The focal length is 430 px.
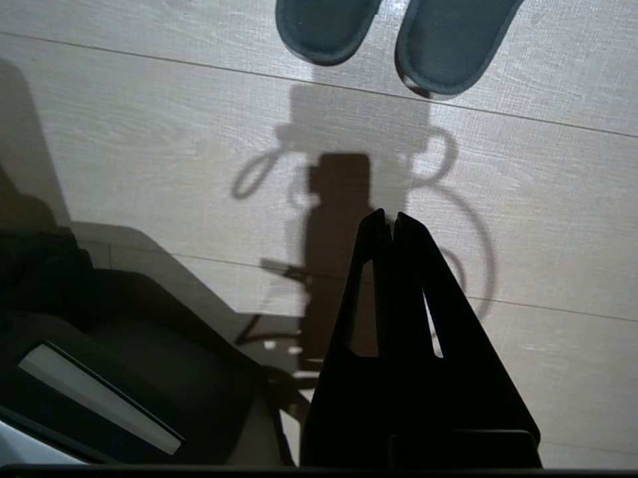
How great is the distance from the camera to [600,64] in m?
0.360

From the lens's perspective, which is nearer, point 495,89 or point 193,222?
point 495,89

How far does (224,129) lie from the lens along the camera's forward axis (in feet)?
1.376

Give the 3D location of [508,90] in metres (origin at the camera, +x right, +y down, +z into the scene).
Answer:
(0.173, -0.136, 0.377)

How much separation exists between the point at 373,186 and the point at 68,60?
0.304 m

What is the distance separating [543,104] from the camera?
1.241ft

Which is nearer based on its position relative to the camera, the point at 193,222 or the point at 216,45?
the point at 216,45

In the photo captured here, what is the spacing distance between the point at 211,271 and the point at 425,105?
284mm

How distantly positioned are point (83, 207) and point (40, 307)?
0.115m

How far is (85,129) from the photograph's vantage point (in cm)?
43.4

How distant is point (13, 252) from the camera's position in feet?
1.305

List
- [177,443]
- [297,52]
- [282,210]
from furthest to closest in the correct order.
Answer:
[282,210] > [297,52] > [177,443]

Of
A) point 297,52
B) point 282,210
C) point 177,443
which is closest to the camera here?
point 177,443

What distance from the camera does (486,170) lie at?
1.336 feet

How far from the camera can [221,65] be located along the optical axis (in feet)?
1.304

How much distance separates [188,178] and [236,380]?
0.215 m

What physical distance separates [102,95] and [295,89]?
0.182 metres

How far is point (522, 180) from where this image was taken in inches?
16.00

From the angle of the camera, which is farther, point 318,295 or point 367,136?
point 318,295

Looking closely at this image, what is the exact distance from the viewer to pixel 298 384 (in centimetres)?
53.2

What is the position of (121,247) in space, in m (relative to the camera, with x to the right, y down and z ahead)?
(-0.211, 0.009, 0.481)

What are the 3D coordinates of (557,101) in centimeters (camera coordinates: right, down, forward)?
(22.0, -12.8, 37.6)

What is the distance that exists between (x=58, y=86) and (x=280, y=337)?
336mm
